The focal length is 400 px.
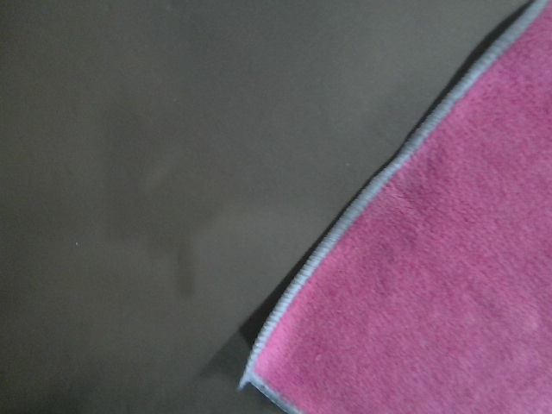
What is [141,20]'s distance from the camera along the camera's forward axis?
195mm

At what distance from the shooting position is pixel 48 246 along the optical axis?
0.207m

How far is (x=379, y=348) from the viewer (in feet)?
0.686

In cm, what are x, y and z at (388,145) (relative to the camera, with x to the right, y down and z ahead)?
(5.6, -3.2, 20.2)

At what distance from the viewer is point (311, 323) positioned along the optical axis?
0.682 feet

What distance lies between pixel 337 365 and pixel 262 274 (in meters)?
0.061

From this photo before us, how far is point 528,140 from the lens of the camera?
19.8 centimetres

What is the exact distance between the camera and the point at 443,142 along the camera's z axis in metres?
0.199

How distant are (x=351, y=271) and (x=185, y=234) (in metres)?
0.087

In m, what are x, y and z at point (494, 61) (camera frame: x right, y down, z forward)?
(0.105, -0.071, 0.193)

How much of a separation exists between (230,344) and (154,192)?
3.51 inches

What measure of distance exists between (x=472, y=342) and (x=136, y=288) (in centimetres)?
17.7

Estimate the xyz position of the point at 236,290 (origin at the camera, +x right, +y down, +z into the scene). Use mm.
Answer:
(-21, 42, 210)

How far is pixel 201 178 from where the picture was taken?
0.668 ft

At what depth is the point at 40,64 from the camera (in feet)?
0.647

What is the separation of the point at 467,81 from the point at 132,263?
0.627 feet

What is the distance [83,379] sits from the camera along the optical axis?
0.215m

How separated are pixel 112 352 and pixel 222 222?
9.2cm
